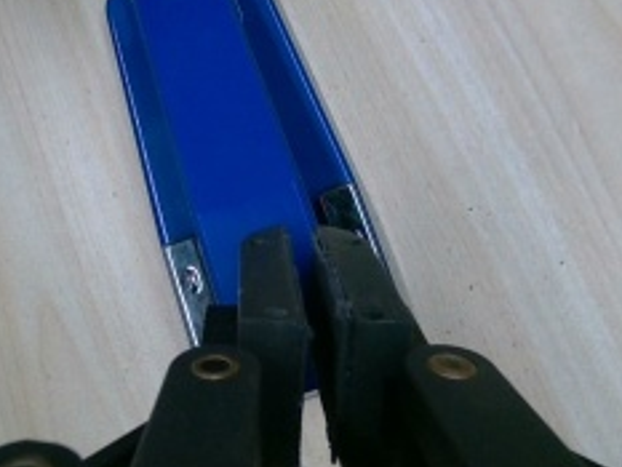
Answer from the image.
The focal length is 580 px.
direct distance the surface at (20, 350)–the surface at (1, 409) (mm)	18
the desk located at (551, 121) z distance from camera (mm)	173
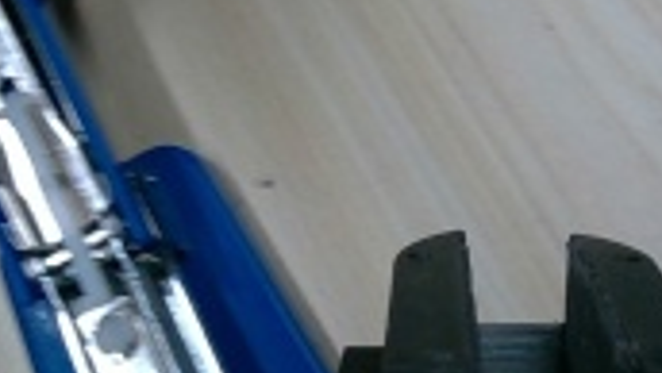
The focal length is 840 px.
direct distance the stapler located at (94, 313)–the surface at (521, 309) (mm)	82
the stapler located at (94, 313) z distance from camera (mm)	157
